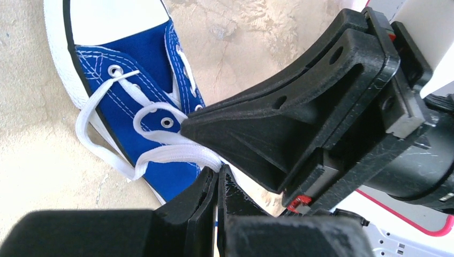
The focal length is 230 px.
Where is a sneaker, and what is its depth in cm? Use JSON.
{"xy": [122, 65], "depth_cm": 15.3}
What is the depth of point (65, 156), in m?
0.175
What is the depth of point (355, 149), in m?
0.102
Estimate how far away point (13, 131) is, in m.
0.150
